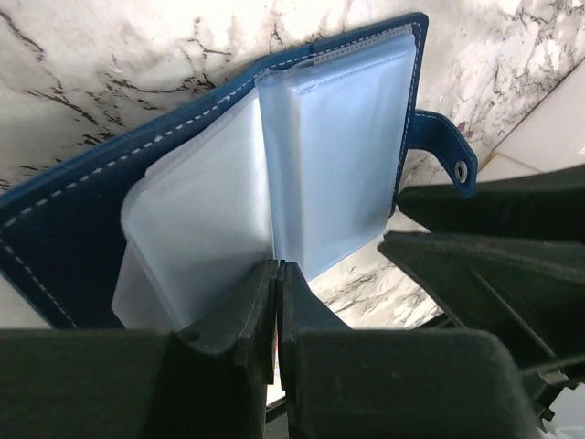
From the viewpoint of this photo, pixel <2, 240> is 8.3 cm away.
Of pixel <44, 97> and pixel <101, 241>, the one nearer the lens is pixel <44, 97>.
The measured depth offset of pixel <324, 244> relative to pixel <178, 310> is 4.0 cm.
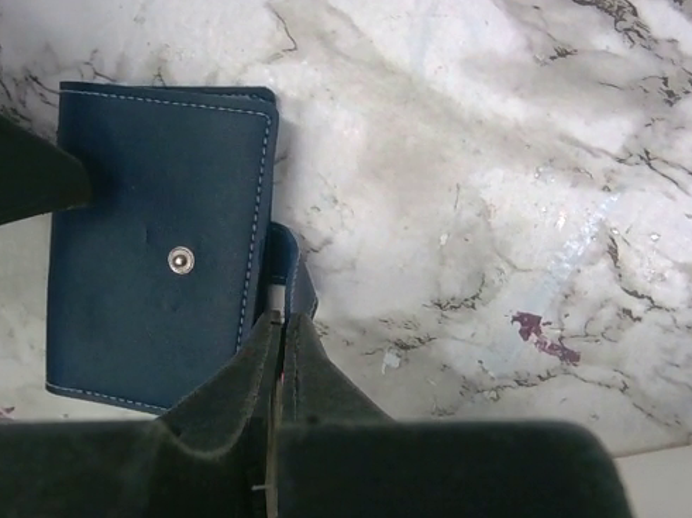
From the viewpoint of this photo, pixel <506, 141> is 17.8 cm away.
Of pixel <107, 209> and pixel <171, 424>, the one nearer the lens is pixel <171, 424>.
